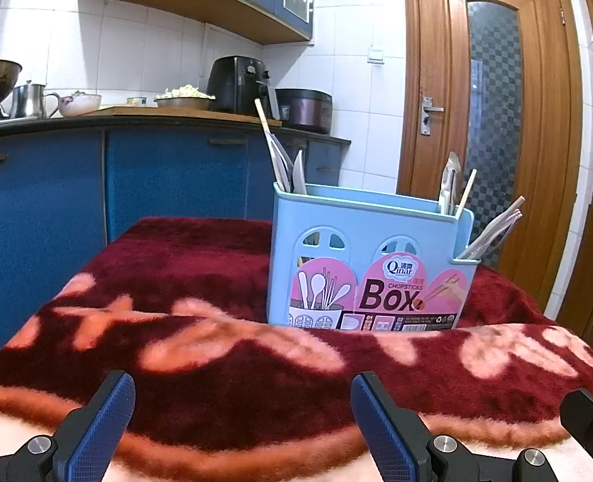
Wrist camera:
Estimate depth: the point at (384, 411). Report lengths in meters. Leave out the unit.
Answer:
0.087
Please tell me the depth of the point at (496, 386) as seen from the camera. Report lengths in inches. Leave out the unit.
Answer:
8.1
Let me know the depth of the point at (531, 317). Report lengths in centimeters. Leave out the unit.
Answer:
34.1
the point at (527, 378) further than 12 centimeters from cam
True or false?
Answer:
true
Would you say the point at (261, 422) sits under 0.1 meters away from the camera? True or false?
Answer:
false
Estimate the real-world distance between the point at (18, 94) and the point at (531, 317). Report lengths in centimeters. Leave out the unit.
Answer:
120.9
